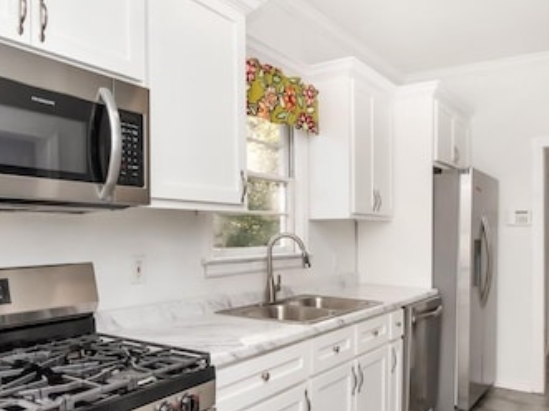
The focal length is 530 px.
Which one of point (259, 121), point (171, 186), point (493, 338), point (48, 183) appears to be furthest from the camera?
point (493, 338)

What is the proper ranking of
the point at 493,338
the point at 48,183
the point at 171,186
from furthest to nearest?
the point at 493,338, the point at 171,186, the point at 48,183

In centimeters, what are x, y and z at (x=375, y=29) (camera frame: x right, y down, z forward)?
(71, -123, 375)

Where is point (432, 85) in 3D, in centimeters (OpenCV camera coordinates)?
(108, -82, 364)

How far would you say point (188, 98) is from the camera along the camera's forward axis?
201cm

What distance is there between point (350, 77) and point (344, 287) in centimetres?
140

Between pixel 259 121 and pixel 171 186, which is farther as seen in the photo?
pixel 259 121

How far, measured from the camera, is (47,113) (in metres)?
1.51

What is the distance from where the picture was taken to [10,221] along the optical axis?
5.90 feet

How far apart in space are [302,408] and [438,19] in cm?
270

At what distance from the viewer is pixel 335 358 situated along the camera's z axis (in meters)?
2.34

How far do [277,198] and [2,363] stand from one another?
1.95 metres

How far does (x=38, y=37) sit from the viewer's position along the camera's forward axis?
1529mm

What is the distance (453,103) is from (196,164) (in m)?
2.64

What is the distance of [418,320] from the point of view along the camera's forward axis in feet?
10.5

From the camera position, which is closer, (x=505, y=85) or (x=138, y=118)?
(x=138, y=118)

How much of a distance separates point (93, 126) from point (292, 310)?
1.65m

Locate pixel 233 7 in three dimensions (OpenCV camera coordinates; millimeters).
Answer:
(-165, -808, 2234)

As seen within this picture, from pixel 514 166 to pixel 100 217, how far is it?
341 centimetres

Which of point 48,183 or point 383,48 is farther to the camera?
point 383,48

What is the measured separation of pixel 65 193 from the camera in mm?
1536

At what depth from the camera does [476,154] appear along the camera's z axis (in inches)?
174

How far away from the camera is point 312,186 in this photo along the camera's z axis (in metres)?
3.32
